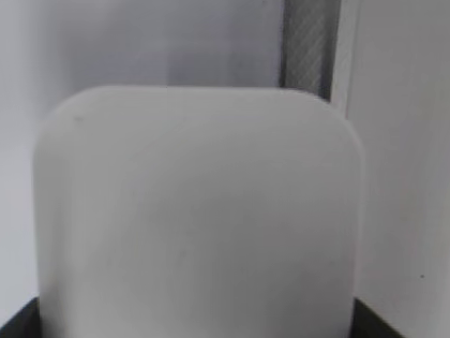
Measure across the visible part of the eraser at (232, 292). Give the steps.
True size ≈ 6.0 cm
Endpoints: (40, 292), (353, 292)
Apparent size = 353 − 40 = 313 px
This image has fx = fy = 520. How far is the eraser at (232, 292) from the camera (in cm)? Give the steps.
Depth = focal length × true size / apparent size = 520 × 6.0 / 313 = 10.0 cm
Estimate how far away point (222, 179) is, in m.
0.094
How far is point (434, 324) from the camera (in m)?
0.176
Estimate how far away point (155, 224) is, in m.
0.095
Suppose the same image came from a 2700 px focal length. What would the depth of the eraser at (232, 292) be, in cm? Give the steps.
Depth = focal length × true size / apparent size = 2700 × 6.0 / 313 = 51.8 cm
